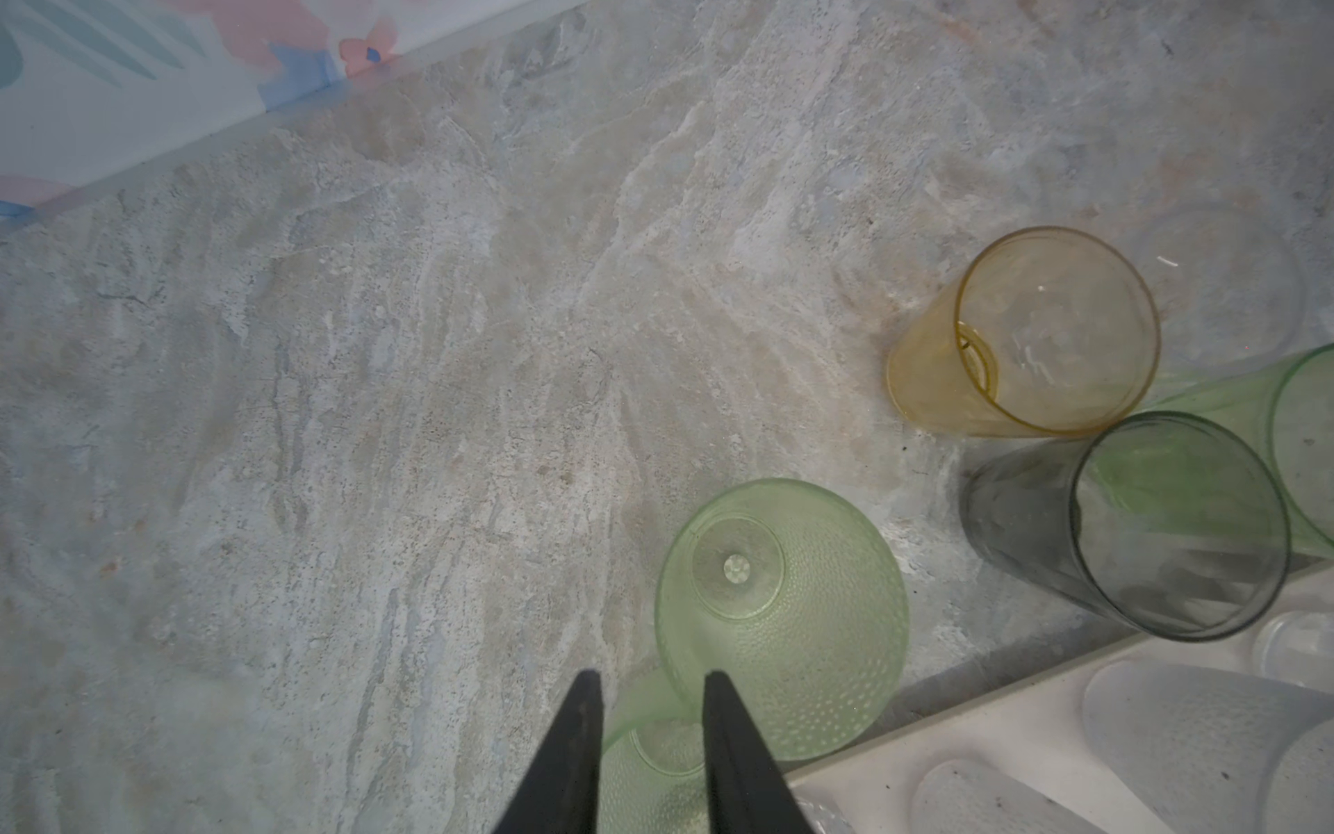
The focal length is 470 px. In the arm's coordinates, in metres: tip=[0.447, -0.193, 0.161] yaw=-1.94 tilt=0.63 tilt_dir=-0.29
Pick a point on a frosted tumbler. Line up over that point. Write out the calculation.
Frosted tumbler: at (1211, 739)
Where the gripper would land: (662, 632)
Gap right in the image ≈ 0.196 m
Gap up in the image ≈ -0.042 m
Image right, in the arm's axes = (cos(yaw), sin(yaw)) = (cos(-1.94), sin(-1.94)) = (-0.361, -0.933)
Image up, in the arm's axes = (-sin(yaw), cos(yaw)) = (0.933, -0.361)
Move = gap right * image right + gap up * image up = 0.196 * (-0.361, -0.933) + (-0.042) * (0.933, -0.361) = (-0.110, -0.168) m
Goal = tip + move = (0.447, -0.193) + (-0.110, -0.168) = (0.337, -0.361) m
Length of the move = sqrt((-0.110)^2 + (-0.168)^2) = 0.201 m
Already lined up (within 0.02 m)? 0.201 >= 0.02, so no
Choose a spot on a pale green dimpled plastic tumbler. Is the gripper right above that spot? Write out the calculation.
Pale green dimpled plastic tumbler: at (780, 586)
Where the gripper would land: (662, 632)
Gap right in the image ≈ 0.037 m
Gap up in the image ≈ 0.012 m
Image right, in the arm's axes = (cos(yaw), sin(yaw)) = (cos(-1.94), sin(-1.94)) = (-0.361, -0.933)
Image up, in the arm's axes = (-sin(yaw), cos(yaw)) = (0.933, -0.361)
Move = gap right * image right + gap up * image up = 0.037 * (-0.361, -0.933) + 0.012 * (0.933, -0.361) = (-0.002, -0.039) m
Goal = tip + move = (0.447, -0.193) + (-0.002, -0.039) = (0.445, -0.232) m
Length of the move = sqrt((-0.002)^2 + (-0.039)^2) = 0.039 m
Lined up (within 0.02 m)? 0.039 >= 0.02, so no
